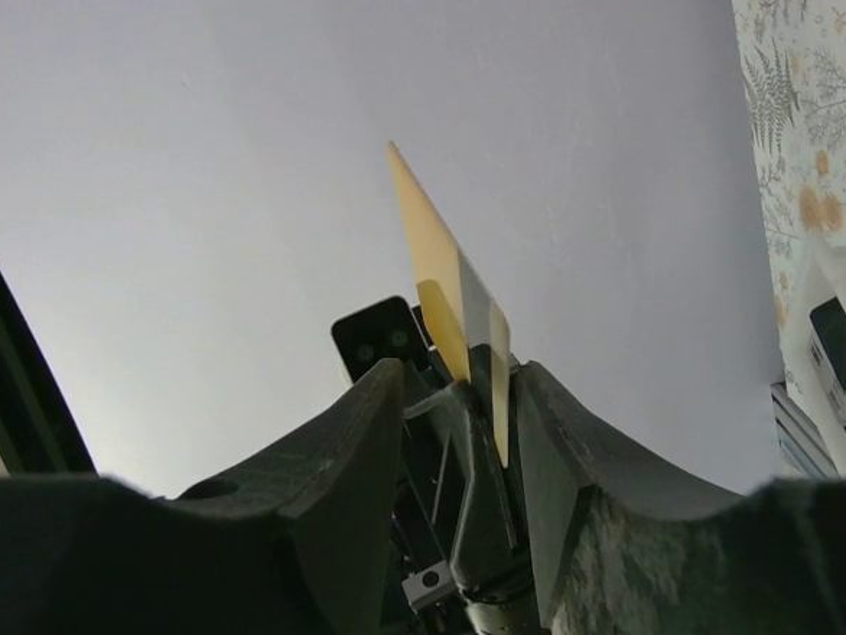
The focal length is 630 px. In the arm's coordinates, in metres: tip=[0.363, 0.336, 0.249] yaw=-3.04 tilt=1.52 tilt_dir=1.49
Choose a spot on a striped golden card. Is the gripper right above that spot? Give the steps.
Striped golden card: pixel (464, 316)
Spot straight below the gripper: (483, 368)
Offset right in the picture ≈ -0.010 m
Offset up in the picture ≈ -0.008 m (as if seen from straight overhead; perspective puts the point's pixel above the landing spot)
Picture right, in the arm's axes = (cos(yaw), sin(yaw)) = (cos(-3.04), sin(-3.04)) = (-0.995, -0.101)
Picture up, in the arm's axes = (-sin(yaw), cos(yaw)) = (0.101, -0.995)
Move = offset right × picture right + offset up × picture up = -0.010 × (-0.995, -0.101) + (-0.008) × (0.101, -0.995) = (0.009, 0.009) m
Target = tip + move = (0.363, 0.336) + (0.009, 0.009) = (0.372, 0.345) m
Length of the move = √(0.009² + 0.009²) = 0.013 m
Lined up (within 0.02 m)? 0.013 < 0.02, so yes
